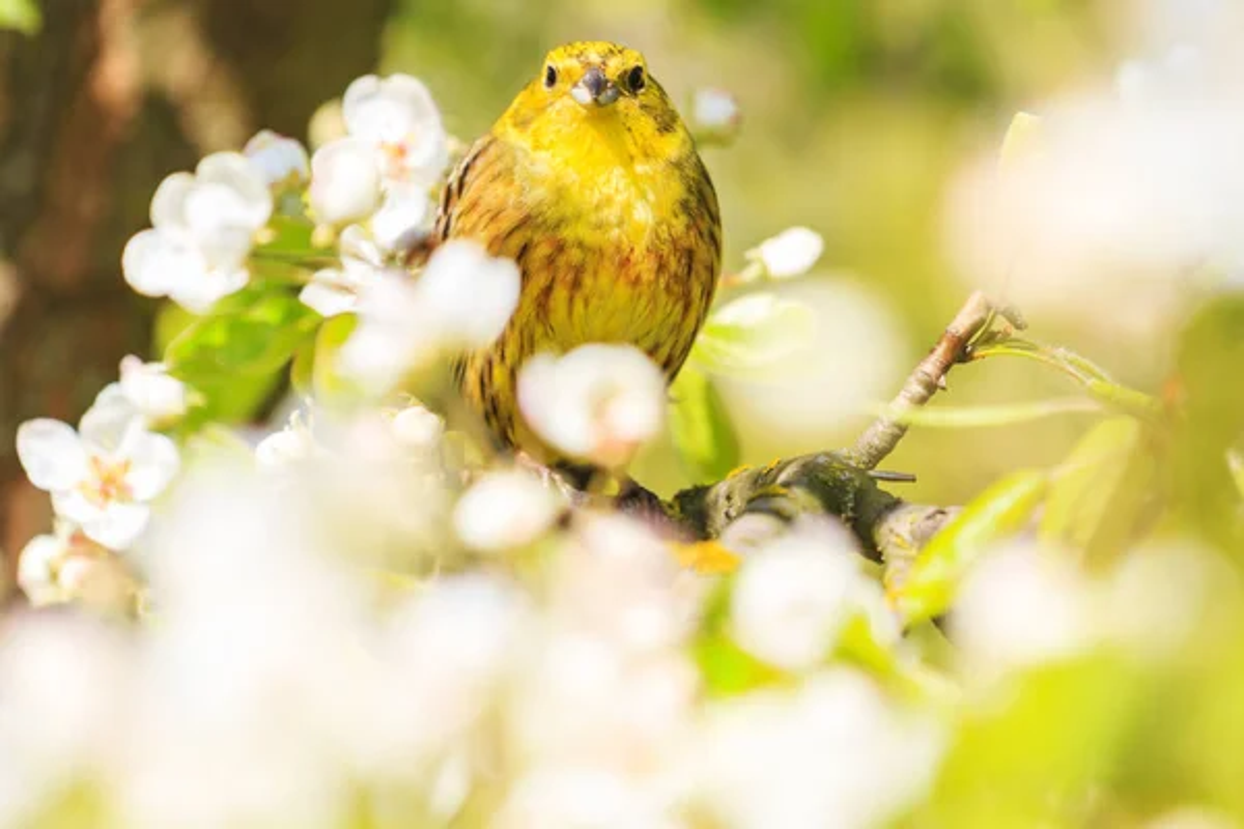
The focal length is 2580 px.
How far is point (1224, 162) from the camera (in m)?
0.417
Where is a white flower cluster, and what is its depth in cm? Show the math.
Pixel: (100, 475)
Edges: (32, 597), (160, 365)
Size in pixels = √((160 − 32)² + (597 − 365)²) = 265 px
Actual size ≈ 5.5 cm
Depth = focal length × actual size ÷ size in pixels = 2580 × 5.5 ÷ 265 = 53.5 cm
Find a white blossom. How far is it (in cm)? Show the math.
Pixel: (430, 311)
Edges: (341, 363), (517, 266)
Size in pixels = √((517 − 341)² + (363 − 266)²) = 201 px
Actual size ≈ 3.8 cm
Depth = focal length × actual size ÷ size in pixels = 2580 × 3.8 ÷ 201 = 48.8 cm
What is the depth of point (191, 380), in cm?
54.6
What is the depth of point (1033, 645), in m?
0.402
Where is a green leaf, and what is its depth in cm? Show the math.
Pixel: (994, 413)
Edges: (898, 419), (1099, 407)
Size in pixels = √((1099 − 898)² + (419 − 407)²) = 201 px
Actual size ≈ 3.5 cm
Depth = focal length × actual size ÷ size in pixels = 2580 × 3.5 ÷ 201 = 44.9 cm
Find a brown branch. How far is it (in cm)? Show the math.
Pixel: (838, 471)
Edges: (693, 537), (1021, 326)
Size in pixels = √((1021 − 693)² + (537 − 326)²) = 390 px
Actual size ≈ 8.6 cm
Depth = focal length × actual size ÷ size in pixels = 2580 × 8.6 ÷ 390 = 56.9 cm
